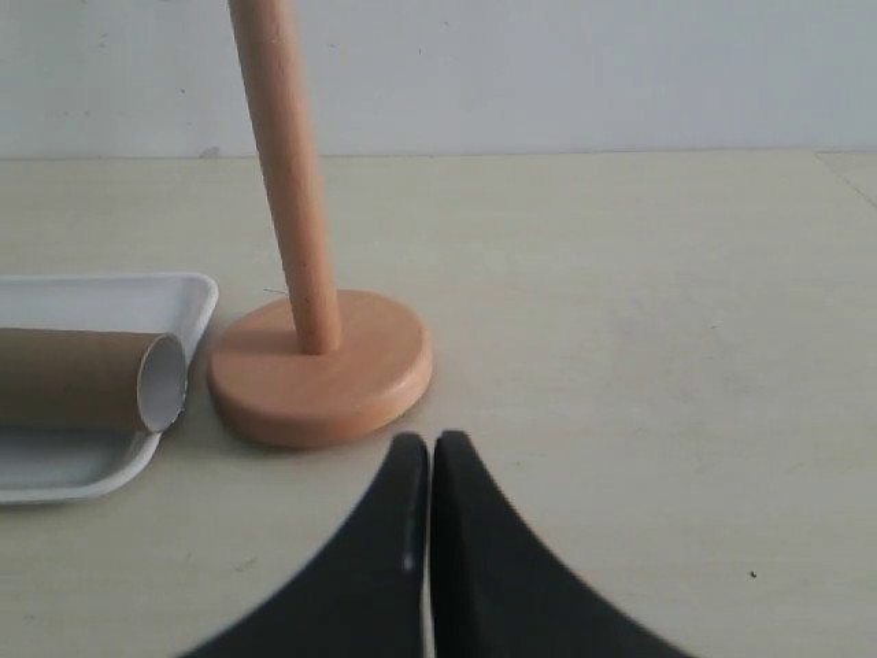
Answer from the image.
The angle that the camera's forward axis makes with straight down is 53°.
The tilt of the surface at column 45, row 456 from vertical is 89°.
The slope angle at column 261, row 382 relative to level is 1°.
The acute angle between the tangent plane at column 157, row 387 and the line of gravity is 1°.
